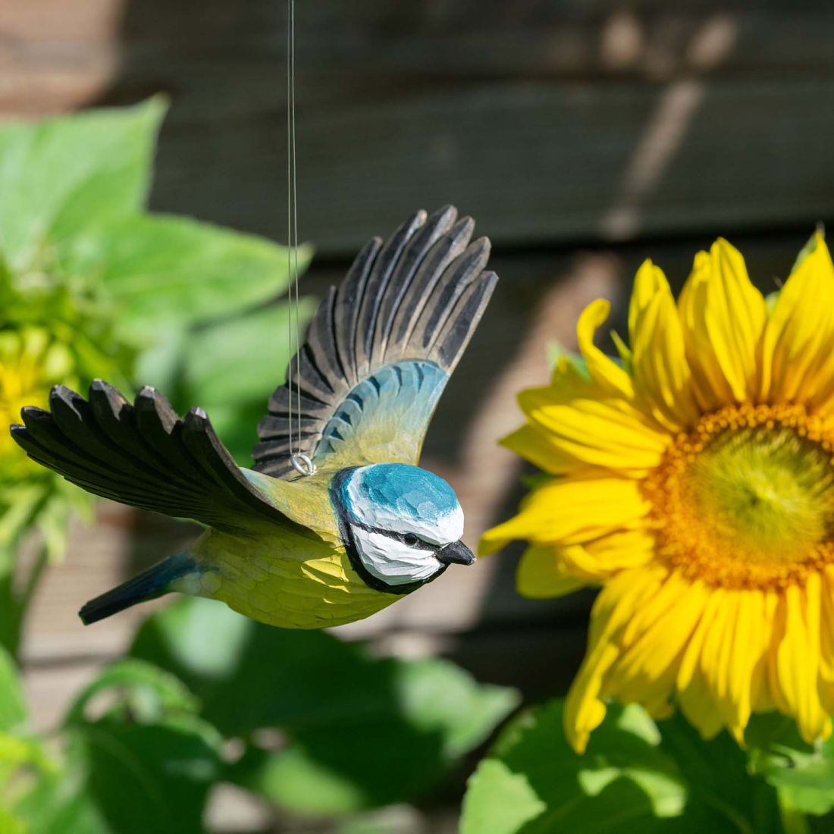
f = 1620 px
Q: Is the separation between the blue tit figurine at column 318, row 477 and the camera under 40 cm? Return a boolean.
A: False
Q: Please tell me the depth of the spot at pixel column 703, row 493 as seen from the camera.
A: Its depth is about 67.5 cm.
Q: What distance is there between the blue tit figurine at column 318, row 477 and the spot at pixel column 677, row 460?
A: They're about 23.1 cm apart.
